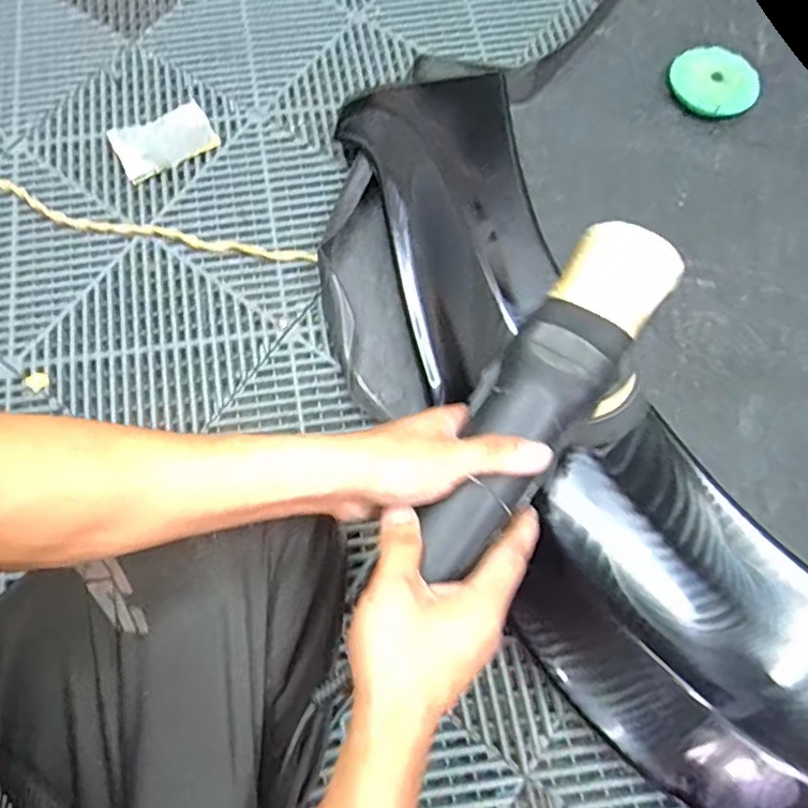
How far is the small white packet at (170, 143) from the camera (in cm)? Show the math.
Opposite edges: (118, 159), (207, 118)
True size ≈ 11.2 cm
Size in pixels = √((207 − 118)² + (159 − 118)²) = 98 px
Focal length ≈ 620 px
Distance = focal length × true size / size in pixels = 620 × 11.2 / 98 = 70.9 cm
